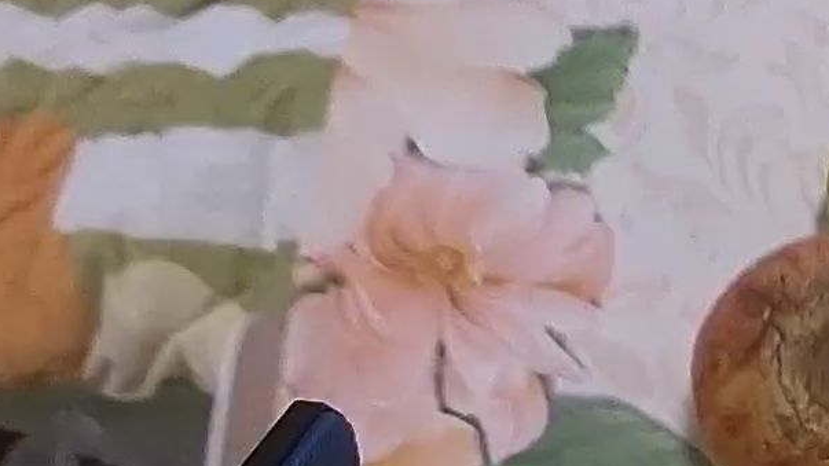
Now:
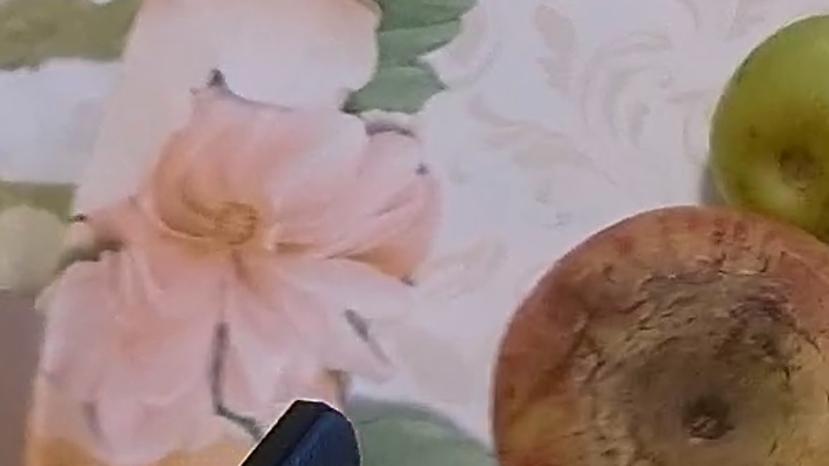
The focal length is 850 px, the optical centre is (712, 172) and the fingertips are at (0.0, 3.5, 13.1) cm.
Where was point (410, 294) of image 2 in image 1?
[597, 314]
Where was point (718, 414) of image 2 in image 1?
out of view
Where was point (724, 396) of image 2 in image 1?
out of view
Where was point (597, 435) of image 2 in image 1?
[783, 389]
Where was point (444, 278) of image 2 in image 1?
[623, 301]
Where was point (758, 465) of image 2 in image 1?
out of view
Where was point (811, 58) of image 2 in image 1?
out of view
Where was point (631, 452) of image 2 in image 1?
[807, 400]
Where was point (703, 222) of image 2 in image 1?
out of view
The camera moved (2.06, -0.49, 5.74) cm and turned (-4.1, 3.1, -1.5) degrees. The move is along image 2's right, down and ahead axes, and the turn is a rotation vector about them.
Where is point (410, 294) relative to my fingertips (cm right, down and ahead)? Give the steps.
Same point in image 1: (597, 314)
Lens distortion: too large to triangulate
Depth by eye ≈ 17.6 cm
Right of the camera ≈ -6.6 cm
Down from the camera ≈ 2.7 cm
From the fingertips = (right, down, depth) - fingertips = (-6.6, 2.7, 17.6) - (0.0, 3.5, 13.1) = (-6.6, -0.8, 4.5) cm
Would closing now pinch that exact spot? no
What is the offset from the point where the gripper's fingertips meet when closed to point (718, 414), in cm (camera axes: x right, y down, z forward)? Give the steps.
Same point in image 1: out of view, so can't triangulate
Depth by eye ≈ 11.7 cm
Right of the camera = (x - centre x) * depth / focal length = (718 - 712) * 11.7 / 850 = 0.1 cm
Down from the camera = (y - centre y) * depth / focal length = (414 - 172) * 11.7 / 850 = 3.3 cm
From the fingertips = (right, down, depth) - fingertips = (0.1, 3.3, 11.7) - (0.0, 3.5, 13.1) = (0.1, -0.2, -1.4) cm
Would closing now pinch that exact spot? yes
